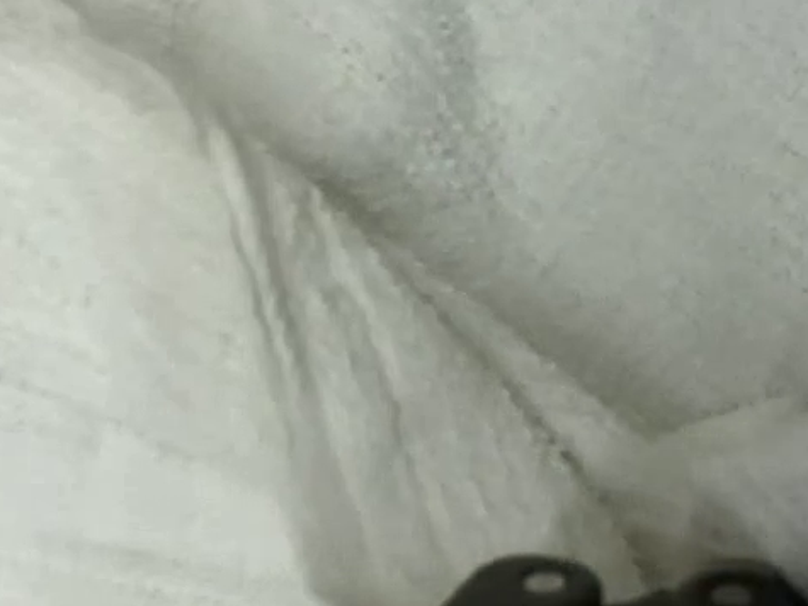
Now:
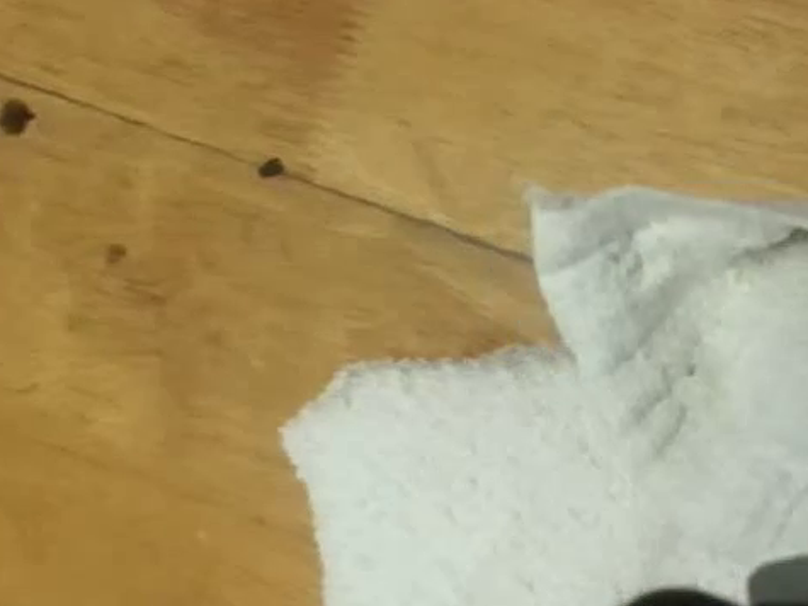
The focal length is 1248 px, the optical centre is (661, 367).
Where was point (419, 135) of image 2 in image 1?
out of view
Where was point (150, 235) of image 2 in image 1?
out of view
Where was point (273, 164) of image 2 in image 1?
out of view
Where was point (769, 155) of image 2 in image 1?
out of view
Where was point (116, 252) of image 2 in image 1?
out of view
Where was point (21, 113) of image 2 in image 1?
out of view
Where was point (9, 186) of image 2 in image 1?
out of view
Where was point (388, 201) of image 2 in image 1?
out of view
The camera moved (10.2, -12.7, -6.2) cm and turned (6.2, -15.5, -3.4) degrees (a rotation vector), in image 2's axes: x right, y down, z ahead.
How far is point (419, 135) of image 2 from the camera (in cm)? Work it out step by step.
In image 1: out of view, so can't triangulate
Depth ≈ 28.8 cm
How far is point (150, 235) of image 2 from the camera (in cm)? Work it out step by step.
In image 1: out of view, so can't triangulate
Depth ≈ 30.7 cm
